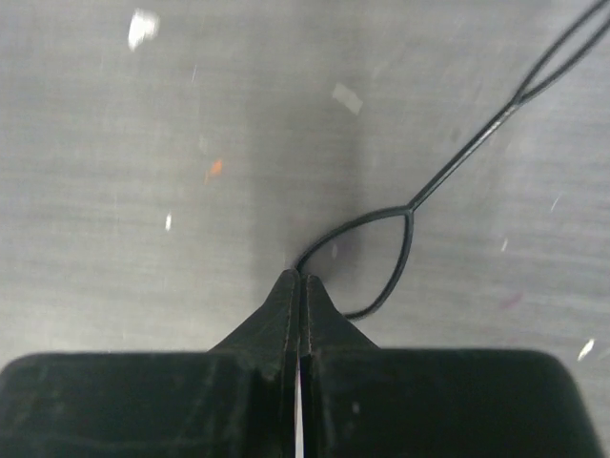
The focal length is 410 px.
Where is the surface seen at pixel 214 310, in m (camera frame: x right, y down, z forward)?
(-0.036, 0.033, 0.164)

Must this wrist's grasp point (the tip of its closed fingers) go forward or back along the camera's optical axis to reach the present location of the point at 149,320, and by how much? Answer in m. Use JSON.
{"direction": "forward", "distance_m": 0.022}

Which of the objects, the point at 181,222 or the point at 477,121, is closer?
the point at 477,121

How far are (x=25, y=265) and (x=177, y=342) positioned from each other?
70 mm

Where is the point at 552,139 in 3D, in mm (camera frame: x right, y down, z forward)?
(73, -26, 120)

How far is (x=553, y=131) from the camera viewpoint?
119 millimetres

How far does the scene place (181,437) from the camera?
1.19 inches

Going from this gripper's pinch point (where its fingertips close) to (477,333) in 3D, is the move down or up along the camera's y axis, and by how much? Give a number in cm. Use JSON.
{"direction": "down", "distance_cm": 1.9}

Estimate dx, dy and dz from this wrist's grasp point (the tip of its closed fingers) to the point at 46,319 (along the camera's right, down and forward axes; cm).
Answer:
(-11.2, 2.0, 3.1)

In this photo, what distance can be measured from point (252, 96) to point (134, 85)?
1.51 inches

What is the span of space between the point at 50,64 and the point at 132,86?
1.11 inches

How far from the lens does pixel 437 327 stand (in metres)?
0.153

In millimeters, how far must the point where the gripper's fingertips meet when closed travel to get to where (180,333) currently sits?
60

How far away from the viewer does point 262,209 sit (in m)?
0.143

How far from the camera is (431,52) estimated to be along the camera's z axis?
11.6 centimetres

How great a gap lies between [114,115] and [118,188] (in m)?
0.026

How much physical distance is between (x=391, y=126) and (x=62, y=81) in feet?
0.351

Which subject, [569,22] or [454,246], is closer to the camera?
[569,22]

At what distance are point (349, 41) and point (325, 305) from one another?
2.93 inches

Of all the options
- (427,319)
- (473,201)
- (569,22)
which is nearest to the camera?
(569,22)

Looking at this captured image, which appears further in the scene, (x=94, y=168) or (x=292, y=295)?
(x=94, y=168)

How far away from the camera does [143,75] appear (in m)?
0.130

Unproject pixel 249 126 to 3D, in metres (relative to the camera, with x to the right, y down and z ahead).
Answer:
(-0.018, -0.033, 0.132)

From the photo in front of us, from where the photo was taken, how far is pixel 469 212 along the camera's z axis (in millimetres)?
133

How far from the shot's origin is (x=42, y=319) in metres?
0.180

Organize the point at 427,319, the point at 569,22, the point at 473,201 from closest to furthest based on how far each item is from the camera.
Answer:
the point at 569,22, the point at 473,201, the point at 427,319

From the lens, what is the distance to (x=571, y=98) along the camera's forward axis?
11.5 cm
